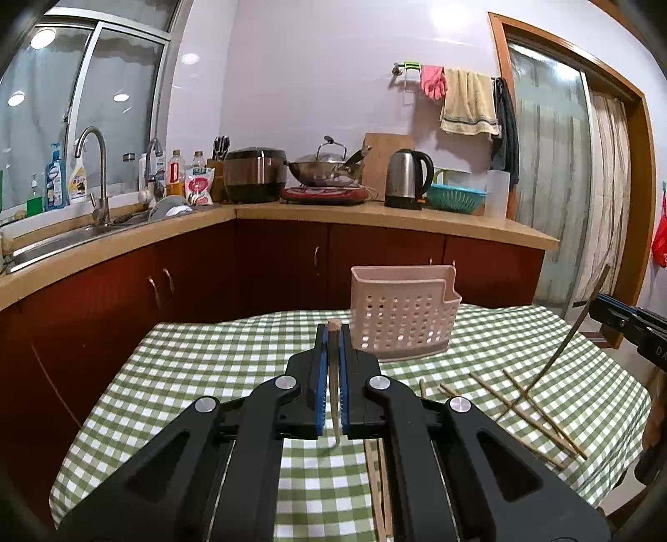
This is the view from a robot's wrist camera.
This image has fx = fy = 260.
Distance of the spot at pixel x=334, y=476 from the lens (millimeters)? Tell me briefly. Roughly 205 mm from the viewpoint.
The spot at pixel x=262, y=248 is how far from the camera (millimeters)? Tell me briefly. That's 887 mm.
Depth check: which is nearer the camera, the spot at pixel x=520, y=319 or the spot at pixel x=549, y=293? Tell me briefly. The spot at pixel x=520, y=319 is closest.
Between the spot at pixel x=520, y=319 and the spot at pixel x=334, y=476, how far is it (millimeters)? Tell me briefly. They're about 562 mm apart.
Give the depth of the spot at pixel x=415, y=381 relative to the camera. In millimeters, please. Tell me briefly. Approximately 352 mm.
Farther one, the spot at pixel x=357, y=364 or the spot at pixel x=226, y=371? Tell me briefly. The spot at pixel x=226, y=371, I'd say.
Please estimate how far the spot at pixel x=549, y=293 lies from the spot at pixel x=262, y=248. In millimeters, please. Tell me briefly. Just about 1837 mm.
